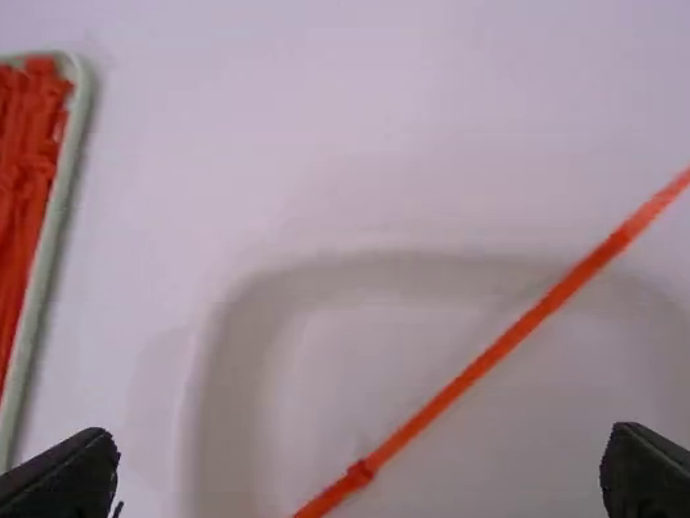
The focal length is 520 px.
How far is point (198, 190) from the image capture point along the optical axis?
0.274m

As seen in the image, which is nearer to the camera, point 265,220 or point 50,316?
point 265,220

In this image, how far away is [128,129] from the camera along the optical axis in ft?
0.986

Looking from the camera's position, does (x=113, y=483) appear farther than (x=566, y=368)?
No

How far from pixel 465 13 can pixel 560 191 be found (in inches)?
4.14

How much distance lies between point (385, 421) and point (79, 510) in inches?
5.63

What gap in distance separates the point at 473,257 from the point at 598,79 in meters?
0.107

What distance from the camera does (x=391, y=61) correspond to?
26.0 centimetres

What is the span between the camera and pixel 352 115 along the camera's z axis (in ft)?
0.846

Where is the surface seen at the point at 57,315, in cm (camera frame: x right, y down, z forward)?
(-15.5, 3.1, 28.0)

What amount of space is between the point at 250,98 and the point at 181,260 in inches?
3.71

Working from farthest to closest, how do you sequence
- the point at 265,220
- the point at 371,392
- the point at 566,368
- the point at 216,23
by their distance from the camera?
1. the point at 216,23
2. the point at 265,220
3. the point at 371,392
4. the point at 566,368

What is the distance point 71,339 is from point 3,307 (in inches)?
1.72

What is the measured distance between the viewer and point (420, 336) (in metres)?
0.216

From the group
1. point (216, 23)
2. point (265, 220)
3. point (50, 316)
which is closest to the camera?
point (265, 220)

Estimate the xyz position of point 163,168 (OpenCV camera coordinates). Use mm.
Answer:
(-99, -50, 285)

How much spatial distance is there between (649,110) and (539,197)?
59 mm

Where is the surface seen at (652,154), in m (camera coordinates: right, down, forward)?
(0.127, -0.043, 0.209)

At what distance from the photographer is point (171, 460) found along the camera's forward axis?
194 mm

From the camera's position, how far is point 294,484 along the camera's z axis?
0.709 ft

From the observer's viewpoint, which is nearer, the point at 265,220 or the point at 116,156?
the point at 265,220

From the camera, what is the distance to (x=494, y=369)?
0.668ft

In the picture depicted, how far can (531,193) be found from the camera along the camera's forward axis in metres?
0.220
